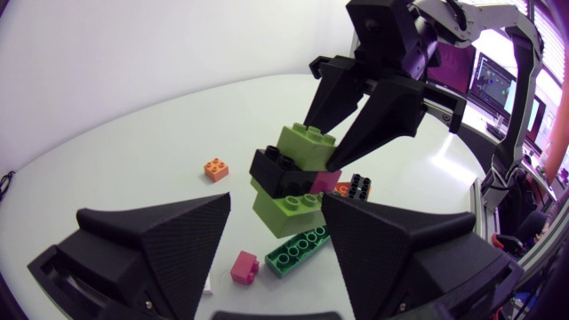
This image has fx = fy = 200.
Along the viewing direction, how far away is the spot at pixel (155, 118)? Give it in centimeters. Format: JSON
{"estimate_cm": 49}
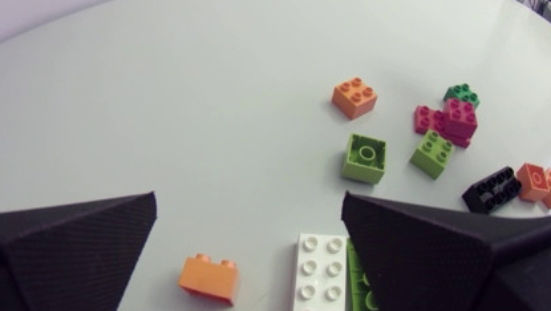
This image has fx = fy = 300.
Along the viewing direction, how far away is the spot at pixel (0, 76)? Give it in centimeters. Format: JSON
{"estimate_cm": 30}
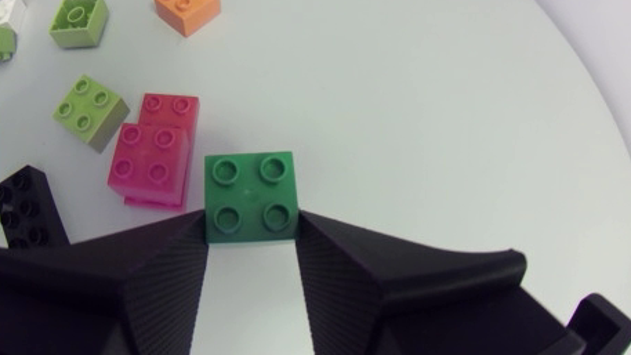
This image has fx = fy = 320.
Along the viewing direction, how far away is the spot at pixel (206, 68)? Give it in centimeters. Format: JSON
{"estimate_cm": 17}
